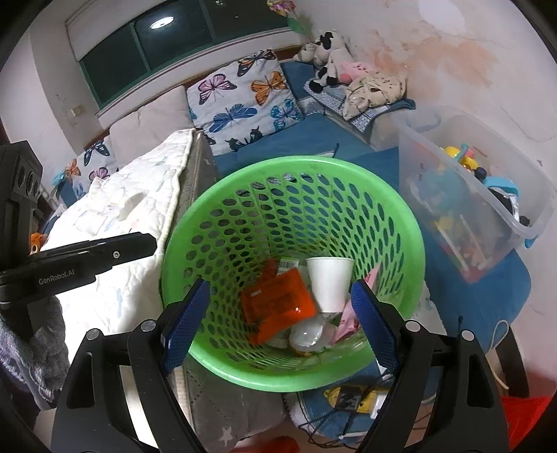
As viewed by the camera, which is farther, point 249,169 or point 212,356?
point 249,169

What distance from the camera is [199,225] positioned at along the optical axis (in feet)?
0.846

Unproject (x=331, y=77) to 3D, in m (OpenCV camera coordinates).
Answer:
(0.259, -0.740, 0.877)

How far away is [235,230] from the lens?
1.035 ft

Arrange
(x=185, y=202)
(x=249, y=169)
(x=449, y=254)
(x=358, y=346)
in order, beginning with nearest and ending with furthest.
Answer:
1. (x=358, y=346)
2. (x=249, y=169)
3. (x=185, y=202)
4. (x=449, y=254)

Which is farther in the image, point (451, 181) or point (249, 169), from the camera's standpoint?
point (451, 181)

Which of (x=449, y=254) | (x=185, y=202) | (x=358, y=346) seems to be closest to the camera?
(x=358, y=346)

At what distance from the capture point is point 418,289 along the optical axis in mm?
146

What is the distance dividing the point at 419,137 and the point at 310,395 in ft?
1.898

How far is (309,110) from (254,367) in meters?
1.316

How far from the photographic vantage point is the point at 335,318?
0.992 ft

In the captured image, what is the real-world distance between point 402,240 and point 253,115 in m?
1.059

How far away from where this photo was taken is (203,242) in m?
0.266

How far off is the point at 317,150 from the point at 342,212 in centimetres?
63.6

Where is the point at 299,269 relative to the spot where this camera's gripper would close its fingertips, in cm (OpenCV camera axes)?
(3.0, 3.5, 20.7)

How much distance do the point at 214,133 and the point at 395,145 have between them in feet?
2.908

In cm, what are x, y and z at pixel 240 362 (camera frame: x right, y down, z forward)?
(-3.4, 11.9, 15.6)

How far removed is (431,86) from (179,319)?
90.3cm

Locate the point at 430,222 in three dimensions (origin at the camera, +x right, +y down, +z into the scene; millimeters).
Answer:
(383, -5, 450)

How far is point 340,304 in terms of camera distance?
30.0 centimetres

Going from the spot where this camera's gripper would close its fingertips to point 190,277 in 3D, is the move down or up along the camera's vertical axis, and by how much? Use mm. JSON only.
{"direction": "down", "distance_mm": 24}

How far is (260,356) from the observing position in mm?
221

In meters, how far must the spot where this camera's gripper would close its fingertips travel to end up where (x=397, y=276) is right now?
0.132

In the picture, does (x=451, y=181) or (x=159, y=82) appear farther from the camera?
(x=159, y=82)

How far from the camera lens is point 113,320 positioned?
0.596ft

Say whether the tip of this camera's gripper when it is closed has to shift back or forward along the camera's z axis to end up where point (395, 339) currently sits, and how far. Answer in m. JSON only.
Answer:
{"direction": "back", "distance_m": 0.065}

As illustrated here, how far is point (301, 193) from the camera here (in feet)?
1.025
